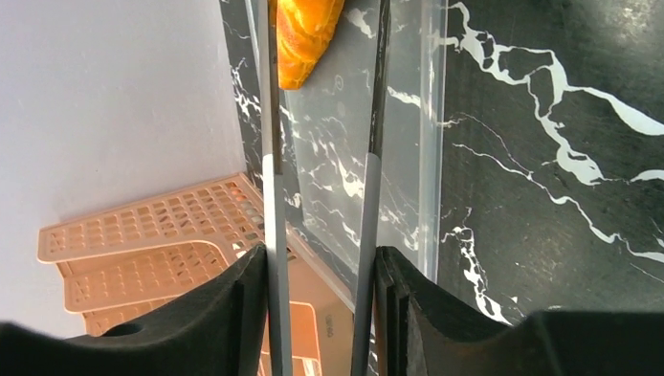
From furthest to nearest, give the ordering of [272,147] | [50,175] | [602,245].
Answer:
[50,175] → [602,245] → [272,147]

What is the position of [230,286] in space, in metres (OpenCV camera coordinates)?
(-0.025, 0.024, 0.101)

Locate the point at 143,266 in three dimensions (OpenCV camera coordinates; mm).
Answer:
(-262, 109, 579)

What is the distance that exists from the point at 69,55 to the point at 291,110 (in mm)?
274

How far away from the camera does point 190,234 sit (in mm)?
508

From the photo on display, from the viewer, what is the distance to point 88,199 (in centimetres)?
55.8

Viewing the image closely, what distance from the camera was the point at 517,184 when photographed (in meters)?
0.192

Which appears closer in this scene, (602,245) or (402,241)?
(602,245)

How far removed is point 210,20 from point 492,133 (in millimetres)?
433

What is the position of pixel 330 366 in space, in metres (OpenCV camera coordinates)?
(-0.001, 0.194, 0.441)

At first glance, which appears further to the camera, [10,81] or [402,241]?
[10,81]

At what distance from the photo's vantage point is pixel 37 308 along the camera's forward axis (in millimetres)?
592

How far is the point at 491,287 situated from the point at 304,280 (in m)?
0.231

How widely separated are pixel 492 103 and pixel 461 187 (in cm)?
5.2

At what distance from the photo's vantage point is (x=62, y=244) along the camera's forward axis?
504 millimetres

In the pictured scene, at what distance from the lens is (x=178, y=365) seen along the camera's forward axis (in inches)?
2.50

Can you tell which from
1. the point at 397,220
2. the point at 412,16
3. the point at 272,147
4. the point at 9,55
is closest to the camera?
the point at 272,147

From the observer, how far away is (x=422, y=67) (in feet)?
0.740

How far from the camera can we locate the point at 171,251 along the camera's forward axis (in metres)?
0.603

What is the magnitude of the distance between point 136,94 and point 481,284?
0.473 meters

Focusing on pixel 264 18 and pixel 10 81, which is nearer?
pixel 264 18

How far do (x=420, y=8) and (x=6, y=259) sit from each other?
600 mm

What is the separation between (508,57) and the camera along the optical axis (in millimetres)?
177
